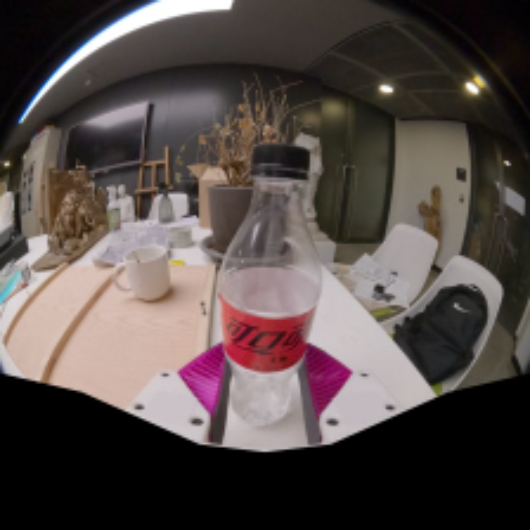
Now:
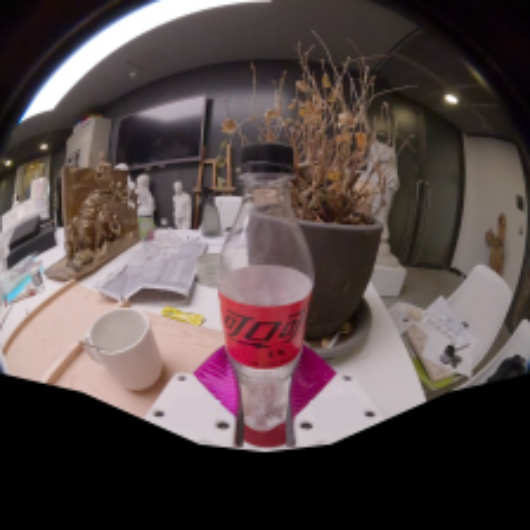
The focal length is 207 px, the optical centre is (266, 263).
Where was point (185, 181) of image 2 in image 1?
[127, 184]
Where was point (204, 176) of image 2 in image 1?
[144, 178]
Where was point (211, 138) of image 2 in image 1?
[151, 141]
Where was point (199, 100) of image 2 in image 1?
[142, 105]
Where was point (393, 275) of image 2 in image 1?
[324, 248]
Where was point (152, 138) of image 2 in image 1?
[98, 145]
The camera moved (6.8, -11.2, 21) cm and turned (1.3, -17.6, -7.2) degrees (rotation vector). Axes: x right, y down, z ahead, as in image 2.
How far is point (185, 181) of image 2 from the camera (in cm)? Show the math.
Match in image 1: (127, 184)
Lens distortion: too large to triangulate
Estimated depth: about 229.8 cm
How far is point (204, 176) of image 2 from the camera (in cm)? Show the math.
Match in image 1: (144, 178)
Lens distortion: too large to triangulate
Estimated depth: about 225.0 cm
